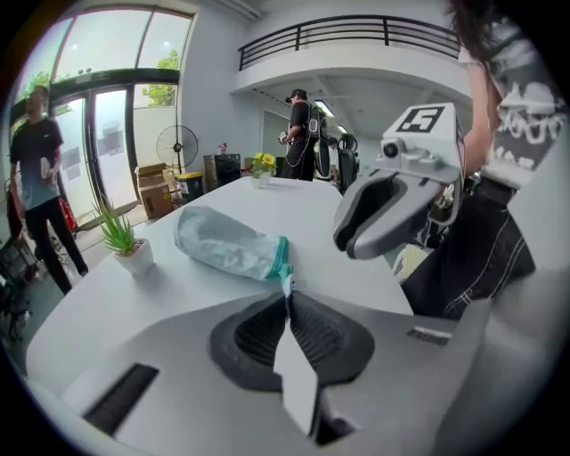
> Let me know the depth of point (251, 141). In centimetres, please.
Approximately 327.5 cm.
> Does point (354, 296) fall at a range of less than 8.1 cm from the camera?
no
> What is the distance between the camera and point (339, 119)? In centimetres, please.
I'd say 377.7 cm.
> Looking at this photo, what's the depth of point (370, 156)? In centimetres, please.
It's 423.4 cm away.
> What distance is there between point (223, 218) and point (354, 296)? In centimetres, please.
About 23.7 cm.
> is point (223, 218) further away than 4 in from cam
yes
